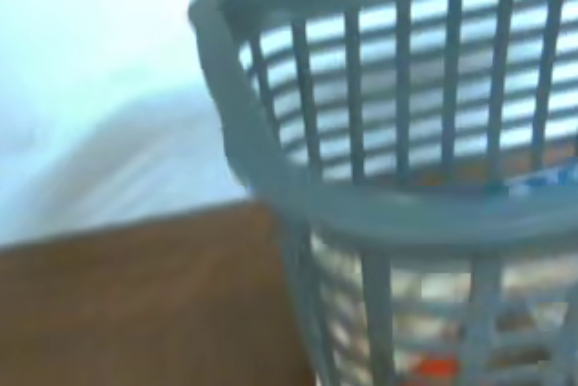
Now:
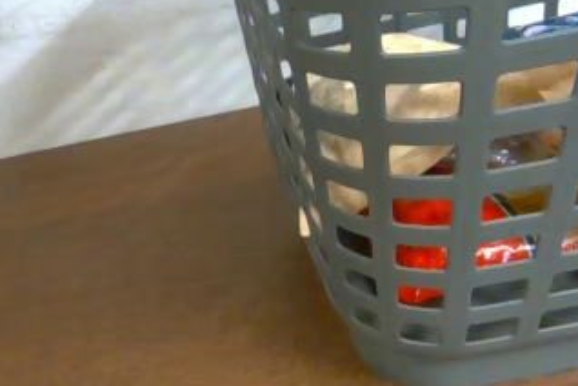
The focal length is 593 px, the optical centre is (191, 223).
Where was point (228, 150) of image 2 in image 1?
[243, 248]
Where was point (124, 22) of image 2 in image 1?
[148, 127]
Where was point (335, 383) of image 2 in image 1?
out of view
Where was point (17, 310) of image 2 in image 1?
out of view
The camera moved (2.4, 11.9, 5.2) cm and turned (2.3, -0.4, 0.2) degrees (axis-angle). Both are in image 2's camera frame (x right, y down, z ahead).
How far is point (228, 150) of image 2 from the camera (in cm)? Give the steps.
Same point in image 1: (243, 248)
Lens distortion: small
Without the rotation = (243, 248) rotated by (-2.3, 0.4, -0.2) degrees = (247, 272)
Parallax in y = 272 - 150 = 122 px
Pixels from centre = 272 - 223 = 49 px
Depth = (focal length * move down - pixels from centre * move ahead) / parallax = (593 * 11.9 - 49 * 5.2) / 122 = (7056.7 - 254.8) / 122 = 6801.9 / 122 = 55.8 cm
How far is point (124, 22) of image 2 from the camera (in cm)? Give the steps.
Same point in image 1: (148, 127)
Lens distortion: small
Without the rotation = (148, 127) rotated by (-2.3, 0.4, -0.2) degrees = (152, 151)
Parallax in y = 151 - 22 = 129 px
Pixels from centre = 151 - 223 = -72 px
Depth = (focal length * move down - pixels from centre * move ahead) / parallax = (593 * 11.9 - (-72) * 5.2) / 129 = (7056.7 - (-374.4)) / 129 = 7431.1 / 129 = 57.6 cm
